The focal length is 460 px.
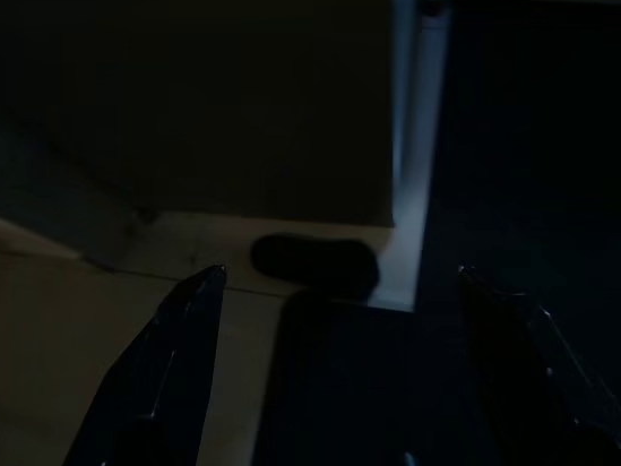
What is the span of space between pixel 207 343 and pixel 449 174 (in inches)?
20.74

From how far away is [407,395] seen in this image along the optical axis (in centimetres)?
51.1

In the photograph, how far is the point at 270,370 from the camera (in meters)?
0.57

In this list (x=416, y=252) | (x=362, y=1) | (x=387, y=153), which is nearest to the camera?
(x=362, y=1)

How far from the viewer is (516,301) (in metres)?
0.08

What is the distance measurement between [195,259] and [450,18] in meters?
0.50

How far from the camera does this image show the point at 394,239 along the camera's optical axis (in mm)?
572

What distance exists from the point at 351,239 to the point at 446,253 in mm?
120

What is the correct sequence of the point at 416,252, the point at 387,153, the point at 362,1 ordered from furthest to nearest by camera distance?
the point at 416,252 > the point at 387,153 > the point at 362,1

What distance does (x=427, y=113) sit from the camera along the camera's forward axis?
23.53 inches

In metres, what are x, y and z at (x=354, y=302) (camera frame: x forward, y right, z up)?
(0.565, 0.056, -0.087)

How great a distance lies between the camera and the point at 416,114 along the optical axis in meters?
0.60

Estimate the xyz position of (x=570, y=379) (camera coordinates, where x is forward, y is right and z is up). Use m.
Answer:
(0.067, 0.039, -0.022)

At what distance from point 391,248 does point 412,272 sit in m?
0.04

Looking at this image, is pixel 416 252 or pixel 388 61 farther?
pixel 416 252

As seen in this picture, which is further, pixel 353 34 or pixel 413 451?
pixel 413 451

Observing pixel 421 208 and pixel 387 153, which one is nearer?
pixel 387 153

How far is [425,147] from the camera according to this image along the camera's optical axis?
58.7 centimetres

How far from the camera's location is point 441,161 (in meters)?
0.58

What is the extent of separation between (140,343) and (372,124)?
12.47 inches

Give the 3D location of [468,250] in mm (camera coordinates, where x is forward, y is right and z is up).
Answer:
(543, 191, -21)

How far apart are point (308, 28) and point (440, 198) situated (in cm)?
34.1

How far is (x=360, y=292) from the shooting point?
56.6cm
